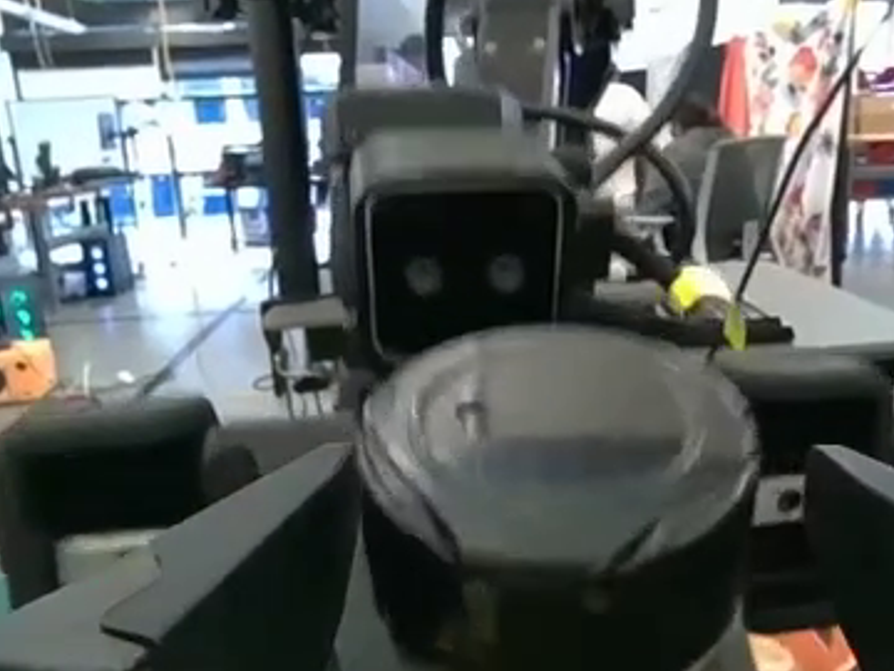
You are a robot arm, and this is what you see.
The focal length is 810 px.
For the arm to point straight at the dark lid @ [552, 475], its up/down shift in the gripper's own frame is 1.3 centimetres up.
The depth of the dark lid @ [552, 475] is 8.8 centimetres.
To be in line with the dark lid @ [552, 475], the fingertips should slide 0.5 centimetres to the left.
